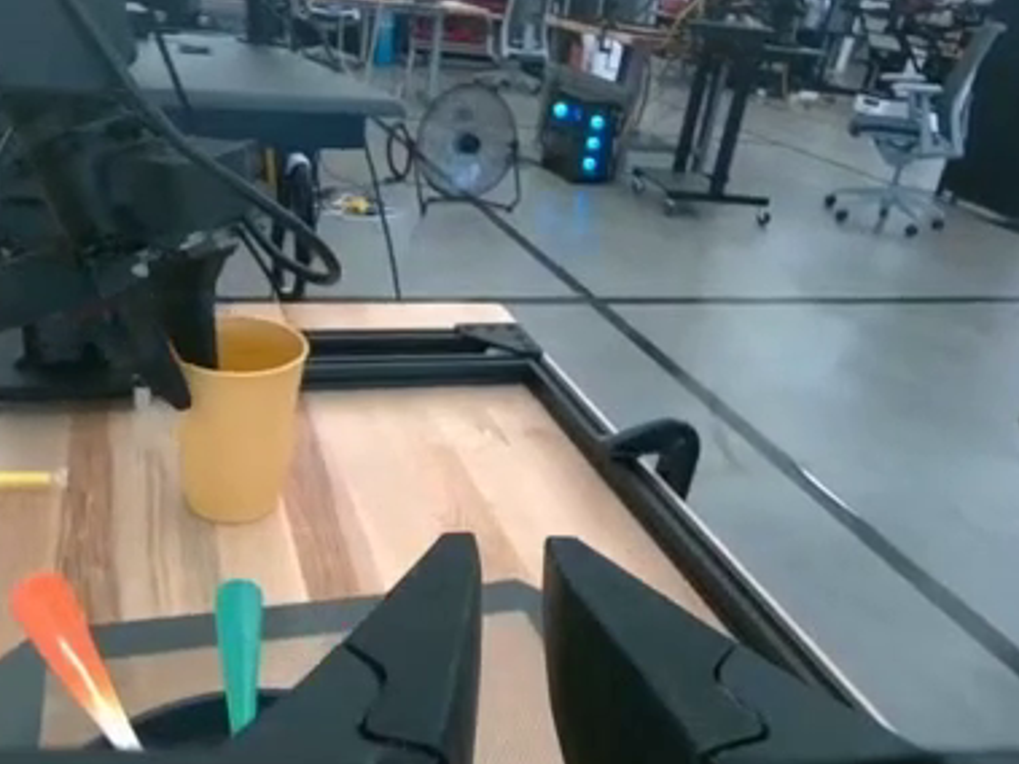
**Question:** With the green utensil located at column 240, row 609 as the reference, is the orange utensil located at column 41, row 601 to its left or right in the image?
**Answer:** left

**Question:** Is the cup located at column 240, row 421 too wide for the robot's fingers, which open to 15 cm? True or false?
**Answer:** false

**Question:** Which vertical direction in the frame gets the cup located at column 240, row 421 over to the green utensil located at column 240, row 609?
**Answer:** down

